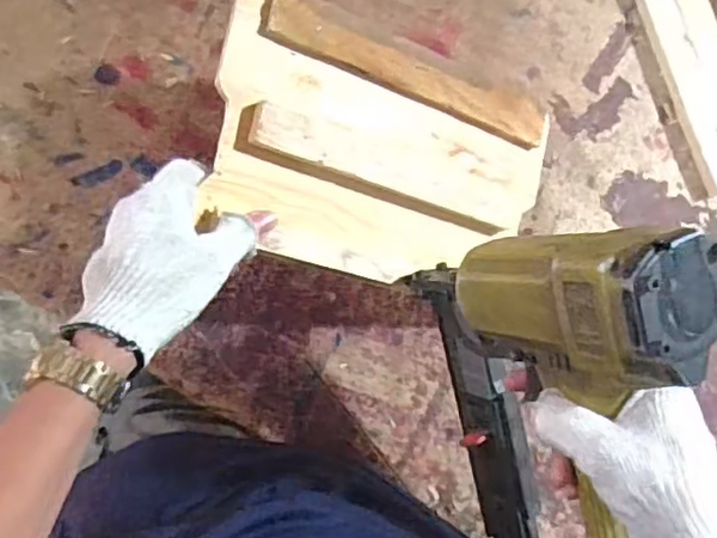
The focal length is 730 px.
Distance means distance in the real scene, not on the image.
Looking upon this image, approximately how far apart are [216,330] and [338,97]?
0.205m

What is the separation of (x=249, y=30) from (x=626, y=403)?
1.091 ft

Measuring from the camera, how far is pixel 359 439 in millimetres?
593

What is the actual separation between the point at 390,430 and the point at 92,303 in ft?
0.923

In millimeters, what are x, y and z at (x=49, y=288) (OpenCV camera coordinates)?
(-246, 16, 579)

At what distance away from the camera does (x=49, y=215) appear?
57.3cm

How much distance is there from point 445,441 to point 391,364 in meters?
0.077

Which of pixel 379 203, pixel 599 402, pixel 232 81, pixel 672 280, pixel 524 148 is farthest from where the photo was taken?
pixel 524 148

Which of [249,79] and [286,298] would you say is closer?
[249,79]

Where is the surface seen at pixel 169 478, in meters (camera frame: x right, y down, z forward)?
(-0.119, 0.132, 0.455)

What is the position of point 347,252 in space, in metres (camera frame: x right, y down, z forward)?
(-0.008, -0.011, 0.517)

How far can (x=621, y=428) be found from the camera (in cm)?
39.1

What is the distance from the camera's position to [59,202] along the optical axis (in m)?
0.576

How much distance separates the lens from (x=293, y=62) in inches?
19.90

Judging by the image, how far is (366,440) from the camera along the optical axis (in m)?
0.594

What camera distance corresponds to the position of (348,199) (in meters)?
0.533

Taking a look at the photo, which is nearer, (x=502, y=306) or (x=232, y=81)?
(x=502, y=306)

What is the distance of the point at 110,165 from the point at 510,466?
38.4 cm

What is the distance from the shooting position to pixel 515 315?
41.2 cm

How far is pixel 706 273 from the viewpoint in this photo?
1.147ft

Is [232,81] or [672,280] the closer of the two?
[672,280]

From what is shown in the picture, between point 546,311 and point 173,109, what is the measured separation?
361 mm

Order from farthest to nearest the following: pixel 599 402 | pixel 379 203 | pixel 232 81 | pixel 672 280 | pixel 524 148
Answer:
1. pixel 524 148
2. pixel 379 203
3. pixel 232 81
4. pixel 599 402
5. pixel 672 280
